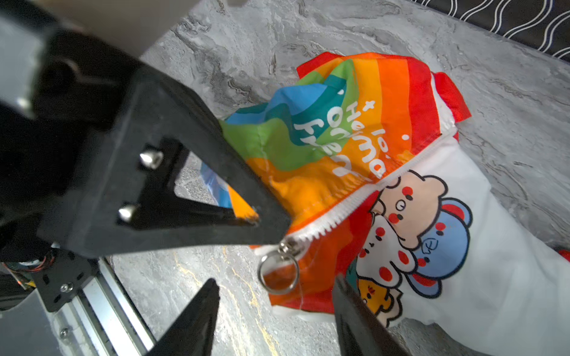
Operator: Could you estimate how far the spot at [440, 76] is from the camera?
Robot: 0.307 meters
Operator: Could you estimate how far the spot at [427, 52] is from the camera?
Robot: 0.382 meters
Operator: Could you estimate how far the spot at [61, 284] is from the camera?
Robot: 0.263 meters
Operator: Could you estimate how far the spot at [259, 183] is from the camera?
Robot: 0.084 meters
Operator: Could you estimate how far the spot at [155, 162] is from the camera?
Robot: 0.069 meters
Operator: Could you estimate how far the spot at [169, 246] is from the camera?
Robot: 0.078 meters
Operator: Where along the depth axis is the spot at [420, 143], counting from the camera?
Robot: 0.256 meters
